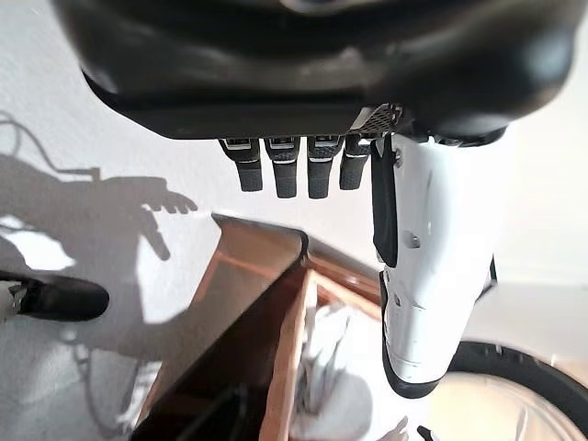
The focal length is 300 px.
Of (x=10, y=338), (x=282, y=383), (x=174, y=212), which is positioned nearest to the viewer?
(x=282, y=383)

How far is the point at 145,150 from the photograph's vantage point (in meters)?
0.55

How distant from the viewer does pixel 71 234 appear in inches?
18.79

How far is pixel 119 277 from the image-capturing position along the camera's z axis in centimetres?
51.8

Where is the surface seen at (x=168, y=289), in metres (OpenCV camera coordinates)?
(-0.264, 0.143, 0.572)

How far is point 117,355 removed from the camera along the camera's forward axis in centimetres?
51.1

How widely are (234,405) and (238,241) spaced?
37.9 cm

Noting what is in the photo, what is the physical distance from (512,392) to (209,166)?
673 millimetres

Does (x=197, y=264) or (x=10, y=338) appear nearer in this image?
(x=10, y=338)

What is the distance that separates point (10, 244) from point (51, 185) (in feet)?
0.34

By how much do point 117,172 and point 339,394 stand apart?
1.648ft

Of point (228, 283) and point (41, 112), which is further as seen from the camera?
point (228, 283)

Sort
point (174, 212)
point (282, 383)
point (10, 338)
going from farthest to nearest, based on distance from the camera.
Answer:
point (174, 212) > point (10, 338) > point (282, 383)

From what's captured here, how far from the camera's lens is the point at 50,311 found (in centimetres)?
41.8

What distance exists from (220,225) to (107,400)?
0.36 meters

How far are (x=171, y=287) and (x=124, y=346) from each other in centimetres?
12.2

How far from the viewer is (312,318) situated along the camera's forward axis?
316 millimetres

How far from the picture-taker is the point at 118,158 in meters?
0.53

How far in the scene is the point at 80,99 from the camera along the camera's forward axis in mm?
496

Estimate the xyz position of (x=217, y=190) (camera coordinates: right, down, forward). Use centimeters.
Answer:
(-19.1, -5.4, 64.5)

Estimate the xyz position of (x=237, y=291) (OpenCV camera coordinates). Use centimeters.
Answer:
(-15.1, 17.1, 66.6)

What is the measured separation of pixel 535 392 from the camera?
448mm

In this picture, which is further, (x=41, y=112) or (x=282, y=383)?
(x=41, y=112)
